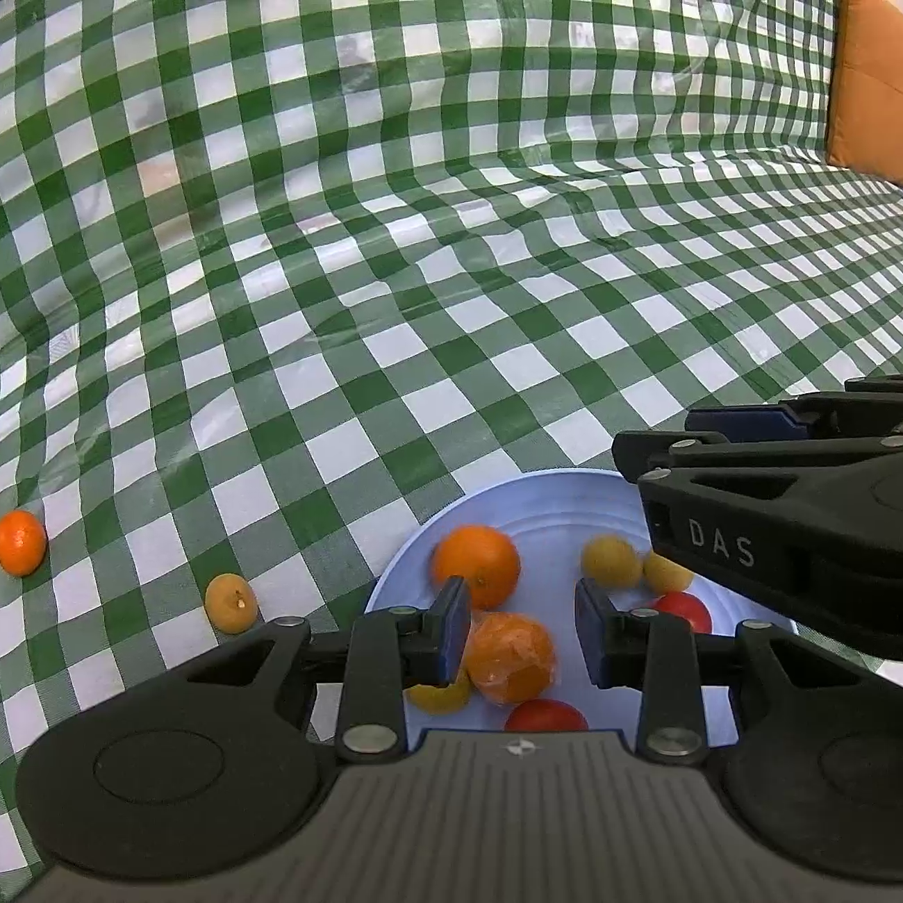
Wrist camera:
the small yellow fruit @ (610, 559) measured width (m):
0.029
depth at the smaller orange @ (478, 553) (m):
0.218
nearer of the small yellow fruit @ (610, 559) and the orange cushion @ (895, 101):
small yellow fruit
